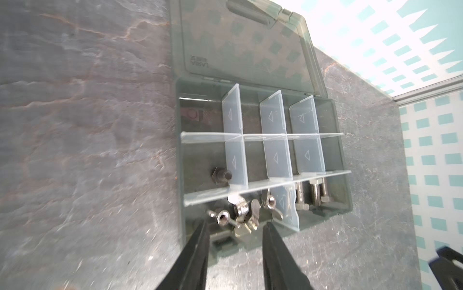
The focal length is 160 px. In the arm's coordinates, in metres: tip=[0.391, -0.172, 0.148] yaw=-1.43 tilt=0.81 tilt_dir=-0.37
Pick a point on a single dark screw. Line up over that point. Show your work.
Single dark screw: at (220, 174)
Spot straight below the gripper: (233, 233)
Gap right in the picture ≈ 0.041 m (measured in the arm's xy plane; from this camera angle, the point appears left of the landing spot)
Gap up in the picture ≈ 0.034 m
Picture right, in the arm's axes = (cos(yaw), sin(yaw)) = (cos(-1.43), sin(-1.43)) = (0.140, -0.990)
Picture up, in the arm's axes = (-sin(yaw), cos(yaw)) = (0.990, 0.140)
Move = gap right × picture right + gap up × picture up = 0.041 × (0.140, -0.990) + 0.034 × (0.990, 0.140) = (0.039, -0.036) m
Target = tip + move = (0.391, -0.172) + (0.039, -0.036) = (0.430, -0.208) m
Length of the move = √(0.039² + (-0.036)²) = 0.053 m
Already lined up (within 0.02 m)? 0.053 ≥ 0.02, so no
